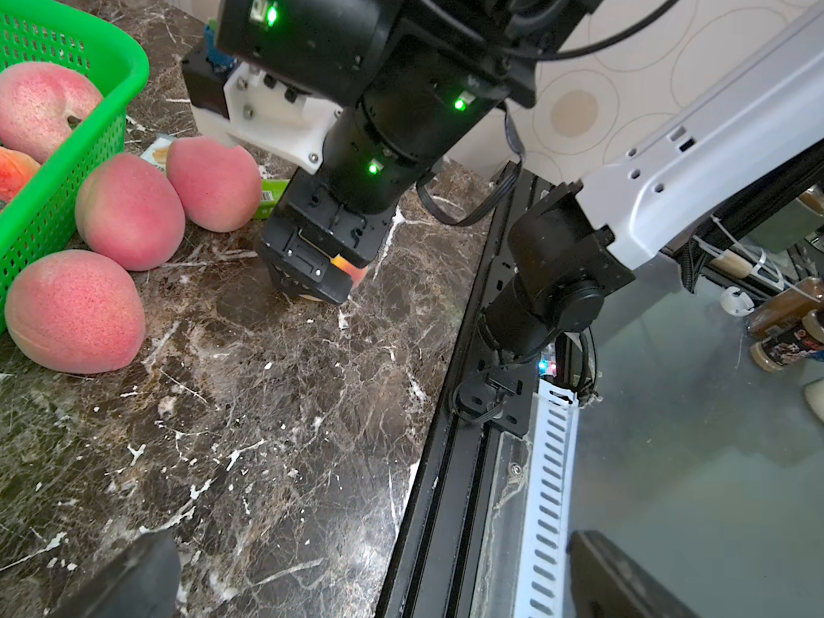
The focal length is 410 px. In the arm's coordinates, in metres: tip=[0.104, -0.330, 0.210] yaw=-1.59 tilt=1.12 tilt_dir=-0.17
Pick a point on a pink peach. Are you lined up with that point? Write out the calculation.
Pink peach: at (130, 213)
Spot straight below the gripper: (275, 604)
Offset right in the image ≈ -0.139 m
Offset up in the image ≈ 0.214 m
Image right, in the arm's axes = (cos(yaw), sin(yaw)) = (cos(-1.59), sin(-1.59)) = (-0.019, -1.000)
Image up, in the arm's axes = (-sin(yaw), cos(yaw)) = (1.000, -0.019)
Move = offset right × image right + offset up × image up = -0.139 × (-0.019, -1.000) + 0.214 × (1.000, -0.019) = (0.217, 0.135) m
New position = tip + move = (0.104, -0.330) + (0.217, 0.135) = (0.321, -0.195) m
Distance to move = √(0.217² + 0.135²) = 0.256 m
Lined up (within 0.02 m)? 0.256 ≥ 0.02, so no
